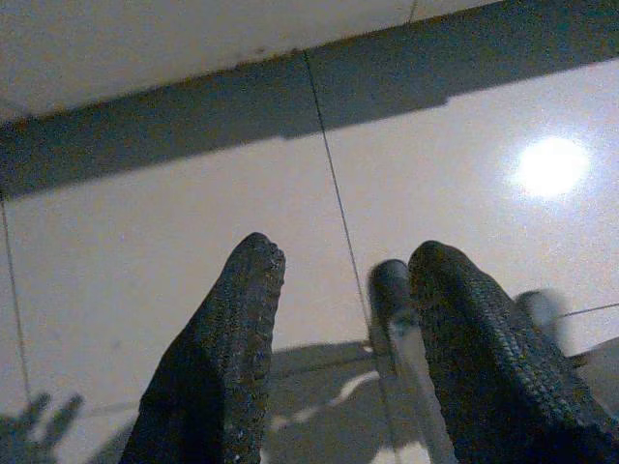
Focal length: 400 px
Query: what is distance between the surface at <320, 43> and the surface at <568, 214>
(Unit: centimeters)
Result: ~47.3 cm
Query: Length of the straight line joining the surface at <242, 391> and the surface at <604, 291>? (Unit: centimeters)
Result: ~71.9 cm
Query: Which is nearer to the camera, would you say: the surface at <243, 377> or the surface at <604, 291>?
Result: The surface at <243, 377>
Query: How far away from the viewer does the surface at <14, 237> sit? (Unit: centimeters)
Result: ~64.7 cm
